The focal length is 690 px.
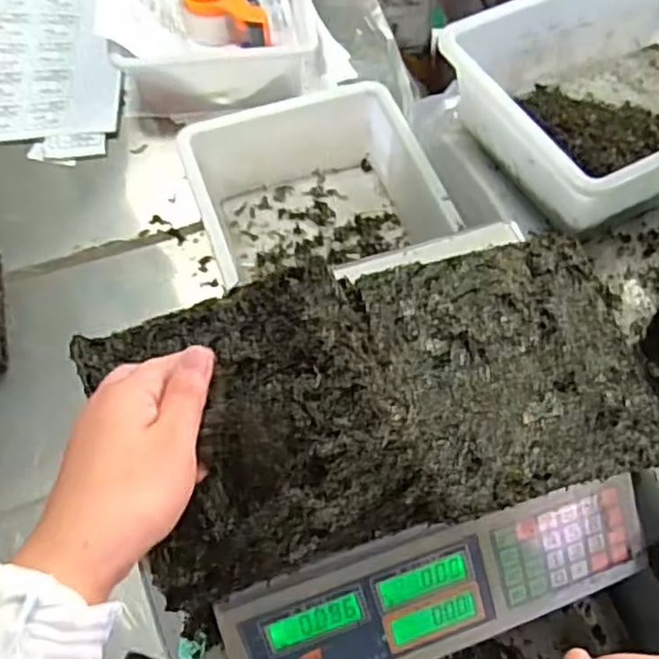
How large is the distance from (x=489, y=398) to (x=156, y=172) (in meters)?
0.687

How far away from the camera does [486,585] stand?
0.501 m

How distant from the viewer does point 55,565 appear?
28.4 centimetres

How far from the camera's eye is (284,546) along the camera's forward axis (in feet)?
1.407

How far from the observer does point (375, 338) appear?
0.507 meters

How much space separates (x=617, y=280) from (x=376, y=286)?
310 mm

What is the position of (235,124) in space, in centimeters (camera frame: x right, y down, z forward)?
(-11.7, -26.1, 93.4)

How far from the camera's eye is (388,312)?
52.0cm

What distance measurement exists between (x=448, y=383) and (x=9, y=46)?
0.961 meters

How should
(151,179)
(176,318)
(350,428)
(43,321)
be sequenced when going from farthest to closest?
(151,179) > (43,321) > (176,318) > (350,428)

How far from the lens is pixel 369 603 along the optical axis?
19.26 inches

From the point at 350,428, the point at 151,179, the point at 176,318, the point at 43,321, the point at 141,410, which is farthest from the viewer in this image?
the point at 151,179

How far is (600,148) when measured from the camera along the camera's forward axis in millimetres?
754

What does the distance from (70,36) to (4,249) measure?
15.05 inches

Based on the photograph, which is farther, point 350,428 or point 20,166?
point 20,166

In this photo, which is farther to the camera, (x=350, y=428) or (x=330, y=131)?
(x=330, y=131)

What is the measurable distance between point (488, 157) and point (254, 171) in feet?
1.087

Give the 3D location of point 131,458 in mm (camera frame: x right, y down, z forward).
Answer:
(-88, 59, 319)

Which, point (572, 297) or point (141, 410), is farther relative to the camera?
point (572, 297)

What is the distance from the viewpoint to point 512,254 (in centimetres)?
54.0

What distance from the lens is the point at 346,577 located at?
18.97 inches

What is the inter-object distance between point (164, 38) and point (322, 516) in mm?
899

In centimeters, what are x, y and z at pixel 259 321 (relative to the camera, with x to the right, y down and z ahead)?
(-4.9, -0.5, 50.3)
